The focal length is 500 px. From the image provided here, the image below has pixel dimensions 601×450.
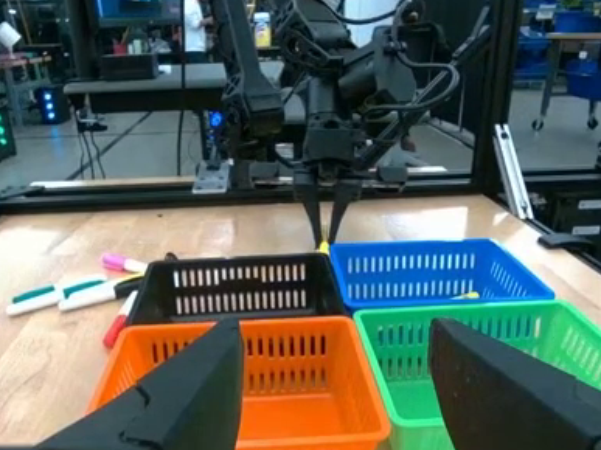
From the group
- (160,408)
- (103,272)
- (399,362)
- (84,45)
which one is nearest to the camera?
(160,408)

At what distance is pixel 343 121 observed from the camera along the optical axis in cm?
56.4

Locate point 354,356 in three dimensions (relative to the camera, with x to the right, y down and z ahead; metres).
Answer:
(0.033, 0.080, 0.304)

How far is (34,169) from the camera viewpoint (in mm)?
3452

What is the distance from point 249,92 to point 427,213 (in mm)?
296

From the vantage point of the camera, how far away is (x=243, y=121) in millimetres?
693

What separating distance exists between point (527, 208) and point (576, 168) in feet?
0.793

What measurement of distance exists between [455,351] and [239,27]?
0.647 meters

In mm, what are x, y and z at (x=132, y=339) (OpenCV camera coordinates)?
(-109, 74, 320)

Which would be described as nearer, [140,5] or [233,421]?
[233,421]

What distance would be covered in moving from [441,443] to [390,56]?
1.314 feet

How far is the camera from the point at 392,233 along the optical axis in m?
0.645

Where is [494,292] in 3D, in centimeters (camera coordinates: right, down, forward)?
(17.0, 6.0, 44.3)

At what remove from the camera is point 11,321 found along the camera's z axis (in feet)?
1.449

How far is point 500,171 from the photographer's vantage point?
74.2 centimetres

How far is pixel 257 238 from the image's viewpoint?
0.628m

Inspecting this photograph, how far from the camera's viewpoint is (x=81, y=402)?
1.120 ft

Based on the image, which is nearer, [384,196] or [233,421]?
[233,421]

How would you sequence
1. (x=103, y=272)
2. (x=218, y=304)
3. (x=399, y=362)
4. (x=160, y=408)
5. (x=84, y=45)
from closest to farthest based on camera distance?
(x=160, y=408)
(x=399, y=362)
(x=218, y=304)
(x=103, y=272)
(x=84, y=45)

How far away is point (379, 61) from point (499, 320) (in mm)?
304

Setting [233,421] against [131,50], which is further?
[131,50]

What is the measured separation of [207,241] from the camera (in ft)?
2.028

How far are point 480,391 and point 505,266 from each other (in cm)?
37.7
